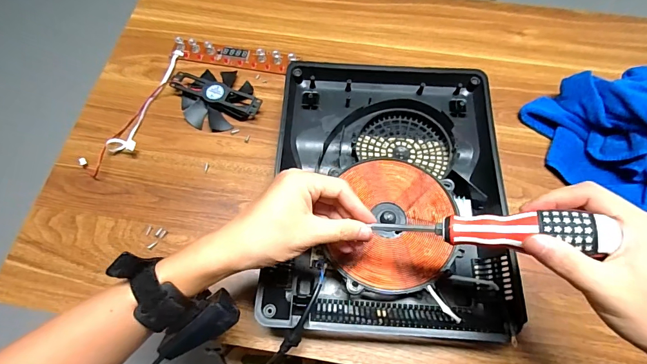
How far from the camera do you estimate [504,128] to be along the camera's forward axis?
0.526 metres

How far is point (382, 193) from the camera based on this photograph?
0.425m

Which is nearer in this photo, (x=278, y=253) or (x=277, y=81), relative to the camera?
(x=278, y=253)

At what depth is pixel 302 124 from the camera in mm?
490

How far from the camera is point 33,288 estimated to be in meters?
0.430

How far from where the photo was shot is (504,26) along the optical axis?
0.609 m

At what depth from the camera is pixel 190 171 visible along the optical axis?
49.1 centimetres

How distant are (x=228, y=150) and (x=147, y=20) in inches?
11.63

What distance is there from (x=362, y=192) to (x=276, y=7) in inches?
15.61

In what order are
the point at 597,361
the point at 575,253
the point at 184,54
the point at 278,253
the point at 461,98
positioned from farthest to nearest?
the point at 184,54 → the point at 461,98 → the point at 597,361 → the point at 278,253 → the point at 575,253

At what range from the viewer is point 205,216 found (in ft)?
1.571

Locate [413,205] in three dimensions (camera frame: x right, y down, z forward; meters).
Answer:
(0.103, 0.027, 0.417)

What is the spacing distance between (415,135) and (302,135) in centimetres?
15.7

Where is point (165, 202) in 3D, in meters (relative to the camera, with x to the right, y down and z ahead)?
(-0.208, 0.027, 0.475)

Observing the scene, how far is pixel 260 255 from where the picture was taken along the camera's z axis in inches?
11.55

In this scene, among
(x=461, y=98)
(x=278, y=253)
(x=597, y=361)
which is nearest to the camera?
(x=278, y=253)

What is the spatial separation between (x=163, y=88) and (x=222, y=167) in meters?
0.164

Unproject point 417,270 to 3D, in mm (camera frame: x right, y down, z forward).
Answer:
(100, 94, 388)

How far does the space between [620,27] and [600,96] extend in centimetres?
25.7

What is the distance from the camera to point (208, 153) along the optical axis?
506mm

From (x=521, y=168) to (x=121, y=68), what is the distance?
2.020 feet

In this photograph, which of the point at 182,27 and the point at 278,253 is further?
the point at 182,27

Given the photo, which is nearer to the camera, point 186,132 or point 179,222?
point 179,222
